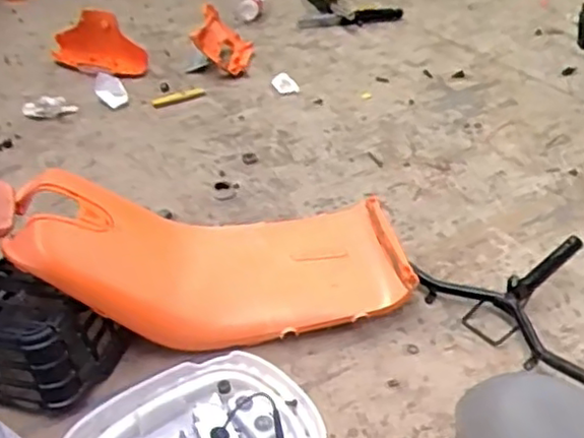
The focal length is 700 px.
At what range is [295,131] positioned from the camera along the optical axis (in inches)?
62.75

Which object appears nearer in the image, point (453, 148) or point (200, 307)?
point (200, 307)

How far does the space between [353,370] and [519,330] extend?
0.29 metres

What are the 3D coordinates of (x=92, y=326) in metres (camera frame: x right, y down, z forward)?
(-0.296, 0.160, 1.030)

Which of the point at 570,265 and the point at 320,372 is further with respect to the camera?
the point at 570,265

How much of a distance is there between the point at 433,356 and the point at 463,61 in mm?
993

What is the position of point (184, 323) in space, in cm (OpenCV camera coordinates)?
(-16.8, 16.4, 108.6)

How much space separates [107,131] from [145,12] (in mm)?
445

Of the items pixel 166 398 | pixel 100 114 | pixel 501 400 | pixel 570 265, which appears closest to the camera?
pixel 501 400

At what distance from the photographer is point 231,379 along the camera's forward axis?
1044 mm

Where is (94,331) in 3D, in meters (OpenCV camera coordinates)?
(-0.295, 0.169, 1.037)

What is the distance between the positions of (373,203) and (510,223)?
0.31 m

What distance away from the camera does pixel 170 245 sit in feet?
3.71

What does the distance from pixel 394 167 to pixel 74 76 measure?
801 mm

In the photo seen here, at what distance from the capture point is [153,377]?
3.365 ft

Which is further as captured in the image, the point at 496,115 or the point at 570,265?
the point at 496,115

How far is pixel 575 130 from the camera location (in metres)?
1.65

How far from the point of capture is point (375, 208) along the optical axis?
127.4cm

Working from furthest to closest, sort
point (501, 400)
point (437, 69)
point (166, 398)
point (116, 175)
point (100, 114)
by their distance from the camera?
point (437, 69) → point (100, 114) → point (116, 175) → point (166, 398) → point (501, 400)

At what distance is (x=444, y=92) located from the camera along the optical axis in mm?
1764

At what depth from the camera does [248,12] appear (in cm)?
189.6

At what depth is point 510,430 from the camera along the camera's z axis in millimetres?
834

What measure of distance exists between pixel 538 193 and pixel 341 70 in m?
0.61
